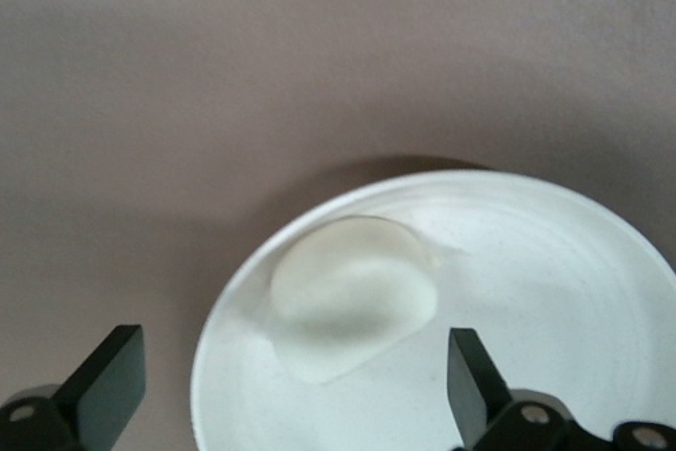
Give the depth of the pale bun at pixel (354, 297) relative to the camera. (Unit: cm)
19.8 centimetres.
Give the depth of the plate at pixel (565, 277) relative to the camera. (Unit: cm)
20.7 centimetres.
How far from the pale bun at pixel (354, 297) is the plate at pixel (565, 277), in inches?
3.4 inches.
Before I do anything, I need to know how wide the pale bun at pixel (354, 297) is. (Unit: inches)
2.8 inches.
